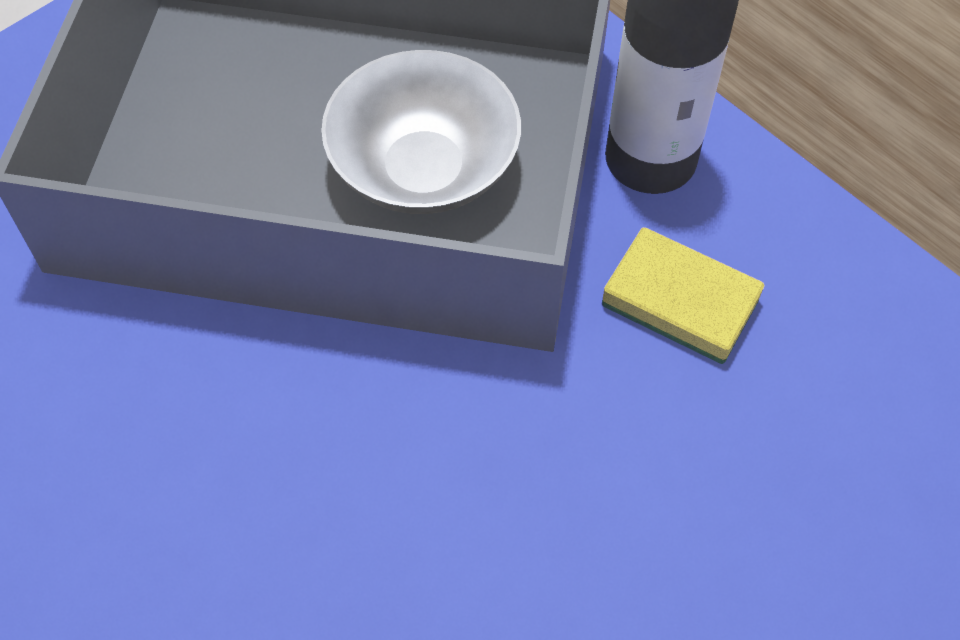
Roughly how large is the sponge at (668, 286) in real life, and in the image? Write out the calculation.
True span ≈ 10.4 cm
Opposite edges: (619, 263), (745, 324)
Apparent span = sqrt((745 - 619)^2 + (324 - 263)^2) = 140 px
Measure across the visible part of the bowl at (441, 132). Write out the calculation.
True span ≈ 15.5 cm
Opposite edges: (322, 132), (520, 132)
Apparent span = 520 - 322 = 198 px
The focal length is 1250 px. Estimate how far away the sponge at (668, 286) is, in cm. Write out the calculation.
Distance = focal length * true span / apparent span = 1250 * 10.4 / 140 = 92.9 cm
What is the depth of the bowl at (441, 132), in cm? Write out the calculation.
Distance = focal length * true span / apparent span = 1250 * 15.5 / 198 = 97.9 cm
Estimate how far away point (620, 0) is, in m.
1.598
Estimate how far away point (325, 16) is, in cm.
109.5
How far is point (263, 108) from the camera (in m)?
1.047
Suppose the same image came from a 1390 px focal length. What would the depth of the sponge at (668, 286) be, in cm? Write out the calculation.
Distance = focal length * true span / apparent span = 1390 * 10.4 / 140 = 103.3 cm
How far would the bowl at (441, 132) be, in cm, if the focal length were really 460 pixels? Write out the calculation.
Distance = focal length * true span / apparent span = 460 * 15.5 / 198 = 36.0 cm
